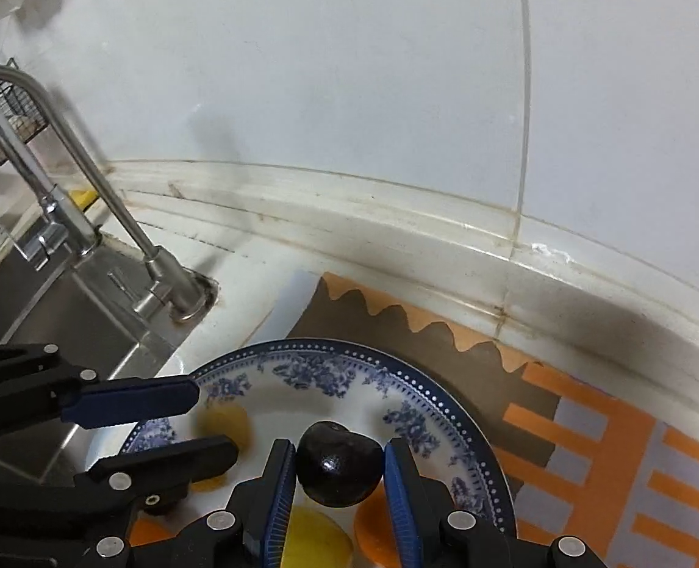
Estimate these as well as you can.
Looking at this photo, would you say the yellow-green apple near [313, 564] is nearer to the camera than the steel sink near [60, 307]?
Yes

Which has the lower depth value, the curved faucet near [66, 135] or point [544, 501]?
It looks like point [544, 501] is nearer.

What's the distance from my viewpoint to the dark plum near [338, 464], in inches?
About 4.2 in.

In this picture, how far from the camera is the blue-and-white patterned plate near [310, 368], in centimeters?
It's about 19.3 cm away.

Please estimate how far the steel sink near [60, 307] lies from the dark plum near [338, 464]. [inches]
I get 17.2 in.

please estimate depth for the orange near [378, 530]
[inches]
4.7 in from the camera.

